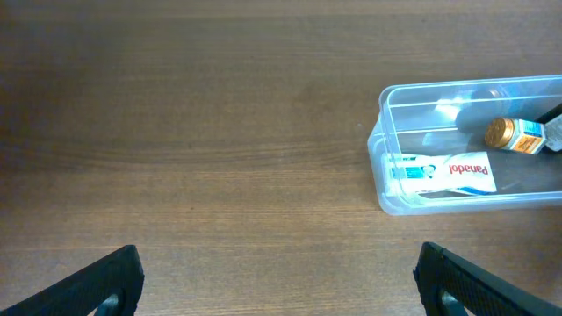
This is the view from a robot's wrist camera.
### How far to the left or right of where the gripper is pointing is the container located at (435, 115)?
From here, 19.5 cm to the right.

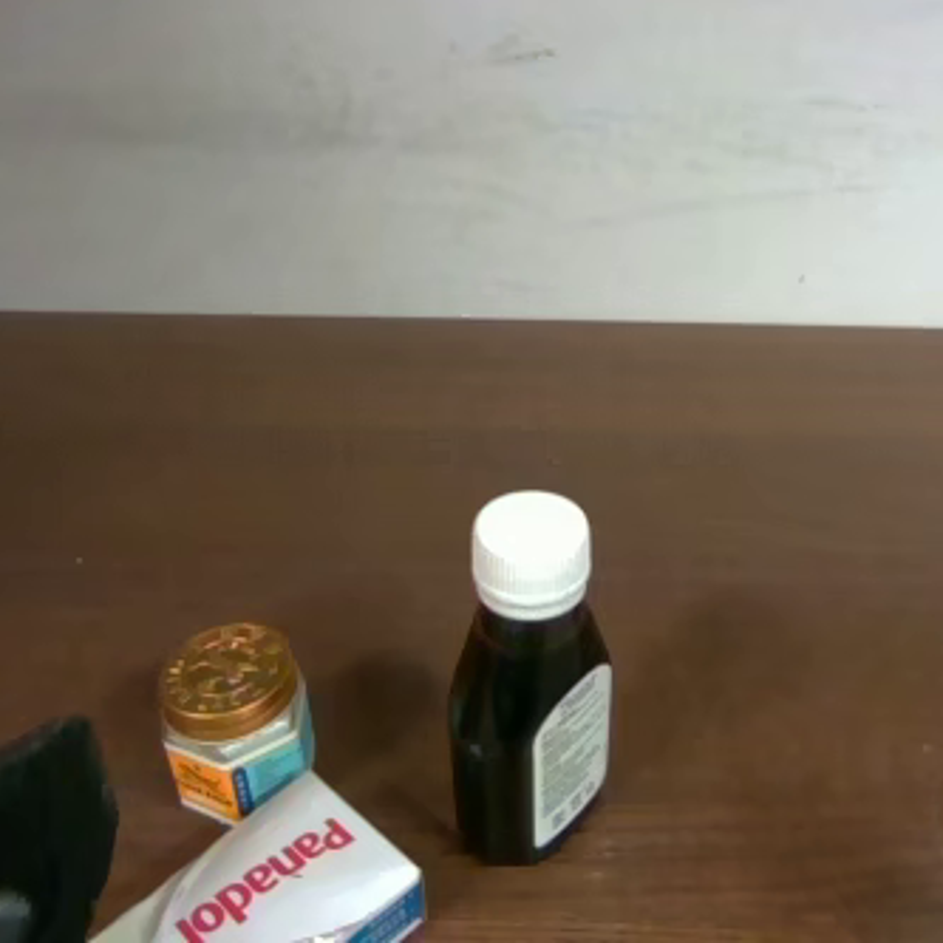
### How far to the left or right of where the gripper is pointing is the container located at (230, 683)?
From here, 9.5 cm to the left.

